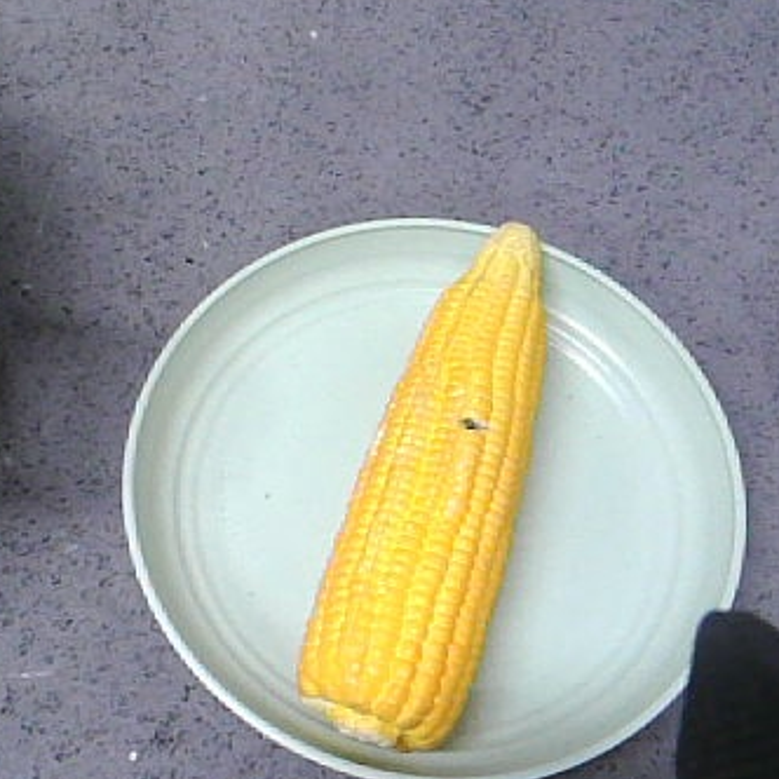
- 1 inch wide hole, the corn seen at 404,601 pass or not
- no
